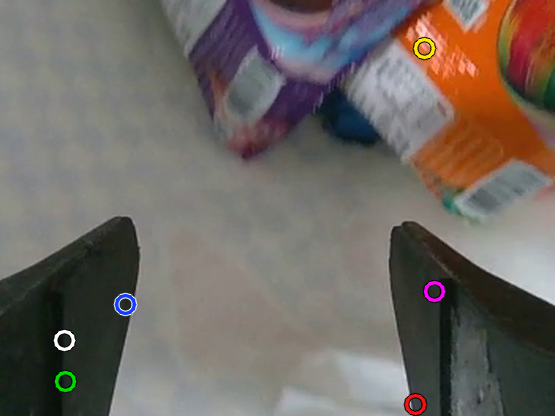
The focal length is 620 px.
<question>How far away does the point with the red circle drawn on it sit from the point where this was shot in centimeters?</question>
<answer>12.7</answer>
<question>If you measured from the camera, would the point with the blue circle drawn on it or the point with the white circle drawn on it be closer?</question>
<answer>point with the white circle drawn on it</answer>
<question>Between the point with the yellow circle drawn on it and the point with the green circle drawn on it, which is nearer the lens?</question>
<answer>point with the green circle drawn on it</answer>
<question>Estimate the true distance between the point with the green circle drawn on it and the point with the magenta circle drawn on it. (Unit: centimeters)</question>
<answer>6.4</answer>
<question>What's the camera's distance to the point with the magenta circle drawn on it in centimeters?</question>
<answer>10.8</answer>
